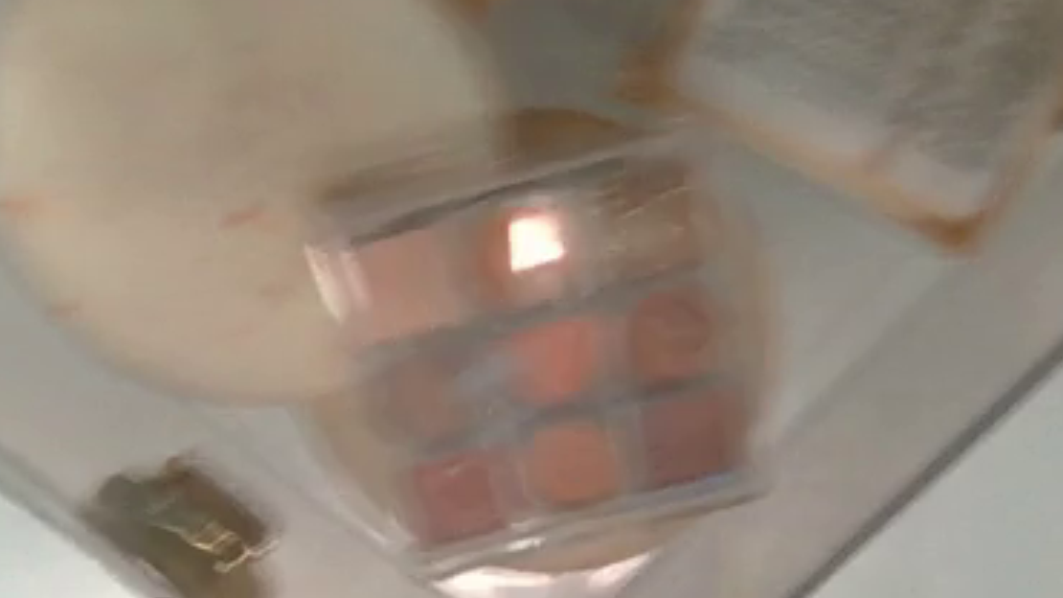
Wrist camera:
Question: To keep a tool well away from the thin peach palette, on which side of the tan disc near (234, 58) should it wait, left or right in the image?
1: left 2: right
Answer: 1: left

Question: Which way, left or right in the camera's view, would the tan disc move if kicked on the side turned away from the thin peach palette?
1: right 2: left
Answer: 1: right

